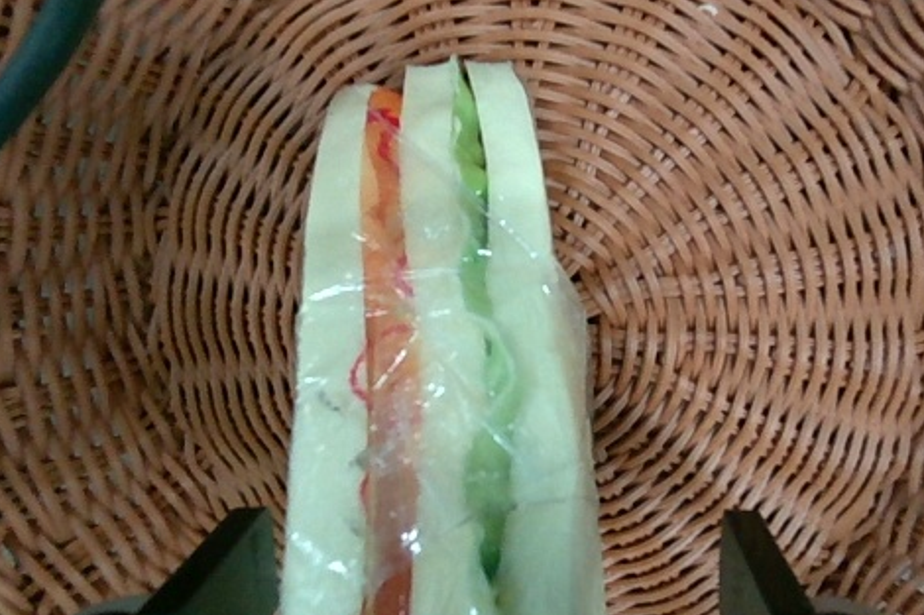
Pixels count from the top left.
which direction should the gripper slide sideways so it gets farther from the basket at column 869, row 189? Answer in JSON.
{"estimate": "left"}
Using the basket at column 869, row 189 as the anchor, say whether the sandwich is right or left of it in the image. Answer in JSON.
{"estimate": "left"}
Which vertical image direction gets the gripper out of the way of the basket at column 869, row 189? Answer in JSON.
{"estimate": "down"}
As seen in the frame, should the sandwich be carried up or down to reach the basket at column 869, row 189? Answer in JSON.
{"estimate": "up"}
